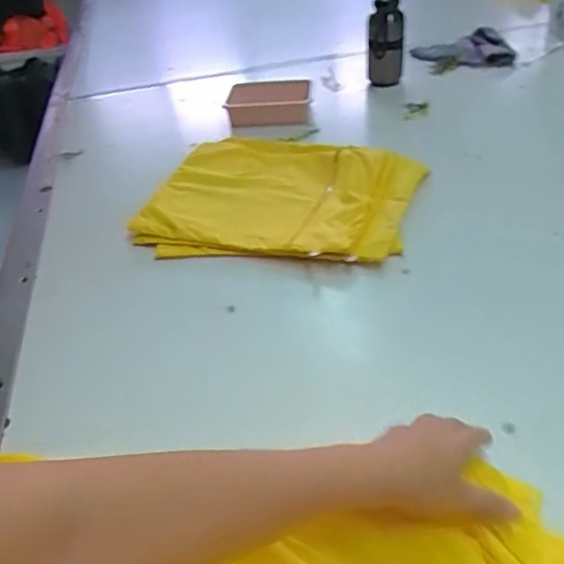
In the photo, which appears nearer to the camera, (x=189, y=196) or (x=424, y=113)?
(x=189, y=196)

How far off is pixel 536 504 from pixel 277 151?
0.676 metres

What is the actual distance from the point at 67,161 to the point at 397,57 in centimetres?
70.3

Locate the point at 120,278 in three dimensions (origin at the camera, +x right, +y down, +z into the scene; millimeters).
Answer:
(-212, -5, 725)

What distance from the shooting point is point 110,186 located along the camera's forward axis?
107.8 centimetres

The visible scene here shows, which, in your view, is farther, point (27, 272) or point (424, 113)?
point (424, 113)

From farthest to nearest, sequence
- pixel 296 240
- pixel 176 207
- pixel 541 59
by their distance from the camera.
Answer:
pixel 541 59 > pixel 176 207 > pixel 296 240

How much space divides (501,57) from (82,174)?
0.943 m

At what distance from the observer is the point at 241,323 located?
2.193 ft

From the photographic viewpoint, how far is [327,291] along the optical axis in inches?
26.99

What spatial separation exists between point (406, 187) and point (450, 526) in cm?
51.3

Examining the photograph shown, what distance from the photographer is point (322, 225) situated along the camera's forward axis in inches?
28.99

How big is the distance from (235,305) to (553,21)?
119.2 cm

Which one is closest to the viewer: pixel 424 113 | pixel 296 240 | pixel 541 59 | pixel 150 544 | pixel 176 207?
pixel 150 544

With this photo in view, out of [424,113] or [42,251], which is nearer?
[42,251]

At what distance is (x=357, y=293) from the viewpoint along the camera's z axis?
0.687 m

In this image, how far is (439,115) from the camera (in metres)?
1.002

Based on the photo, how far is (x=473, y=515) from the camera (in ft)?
1.322

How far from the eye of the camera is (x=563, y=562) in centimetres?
40.5

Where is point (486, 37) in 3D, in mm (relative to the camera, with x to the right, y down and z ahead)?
(473, -565, 1275)

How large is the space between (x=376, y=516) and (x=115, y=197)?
2.819ft

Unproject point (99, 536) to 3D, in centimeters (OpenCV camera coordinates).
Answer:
(-9.2, 12.8, 27.9)

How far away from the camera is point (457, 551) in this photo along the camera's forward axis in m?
0.407
